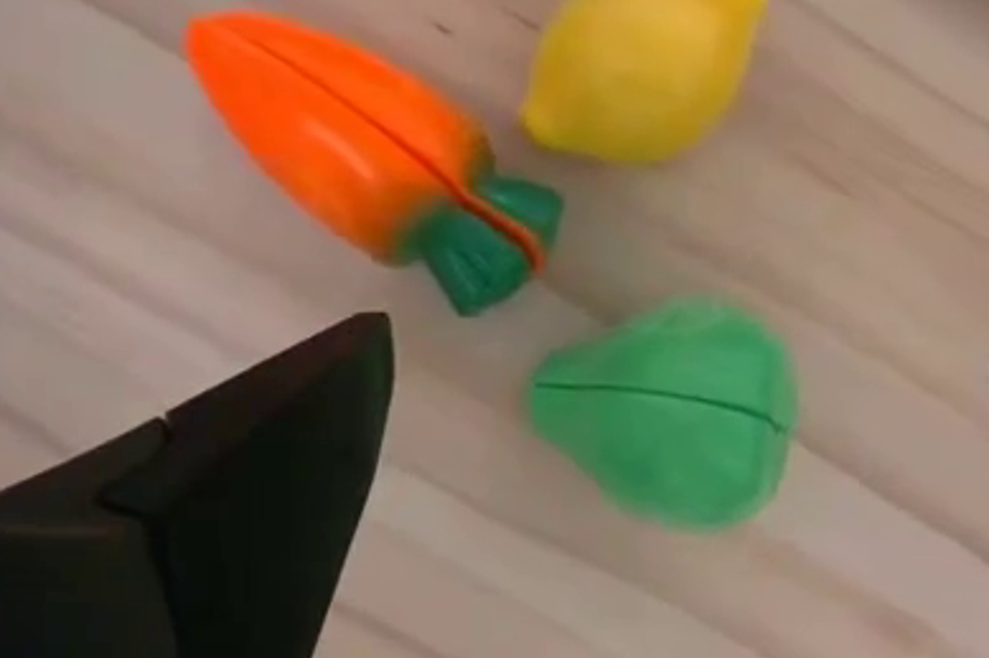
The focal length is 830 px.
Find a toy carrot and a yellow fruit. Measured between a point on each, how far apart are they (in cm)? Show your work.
Toy carrot: pixel (375, 153), depth: about 17.3 cm
Yellow fruit: pixel (647, 39), depth: about 17.8 cm
Difference in the image plane: about 6.2 cm
Depth difference = 17.8 - 17.3 = 0.5 cm
Total distance = sqrt(difference in the image plane^2 + depth difference^2) = sqrt(6.2^2 + 0.5^2) = 6.2 cm
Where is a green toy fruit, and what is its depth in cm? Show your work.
Pixel: (662, 400)
Edge pixels: (604, 338), (775, 490)
Size in pixels = sqrt((775 - 604)^2 + (490 - 338)^2) = 229 px
Physical size: about 4.7 cm
Distance = focal length * physical size / size in pixels = 830 * 4.7 / 229 = 17.0 cm
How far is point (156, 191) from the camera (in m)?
0.202
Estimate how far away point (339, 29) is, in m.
0.208
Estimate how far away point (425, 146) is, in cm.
17.5
